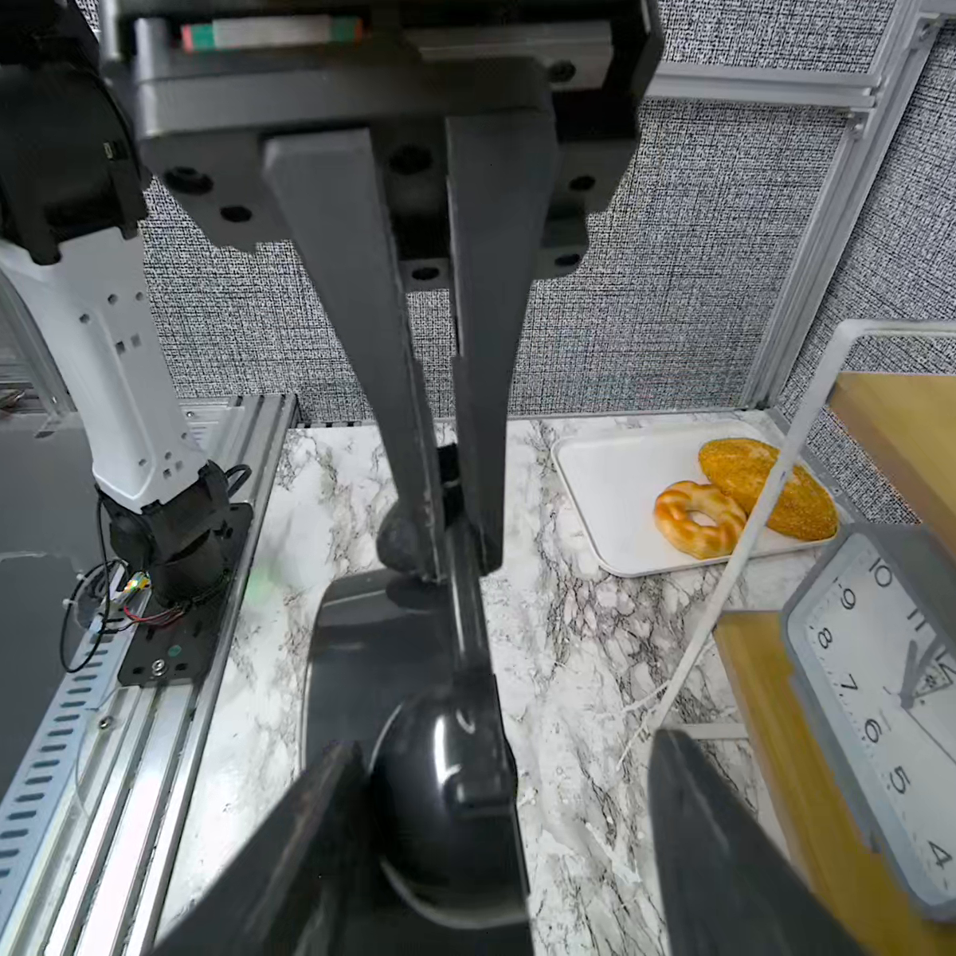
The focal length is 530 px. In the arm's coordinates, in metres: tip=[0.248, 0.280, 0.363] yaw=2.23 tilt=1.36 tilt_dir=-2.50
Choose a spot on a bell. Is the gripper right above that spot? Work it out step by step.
Bell: pixel (440, 787)
Spot straight below the gripper: (510, 768)
Offset right in the picture ≈ -0.012 m
Offset up in the picture ≈ -0.004 m
Picture right, in the arm's axes = (cos(yaw), sin(yaw)) = (cos(2.23), sin(2.23)) = (-0.612, 0.790)
Picture up, in the arm's axes = (-sin(yaw), cos(yaw)) = (-0.790, -0.612)
Move = offset right · picture right + offset up · picture up = -0.012 · (-0.612, 0.790) + (-0.004) · (-0.790, -0.612) = (0.011, -0.007) m
Target = tip + move = (0.248, 0.280) + (0.011, -0.007) = (0.259, 0.273) m
Length of the move = √(0.011² + (-0.007)²) = 0.013 m
Lined up (within 0.02 m)? 0.013 < 0.02, so yes
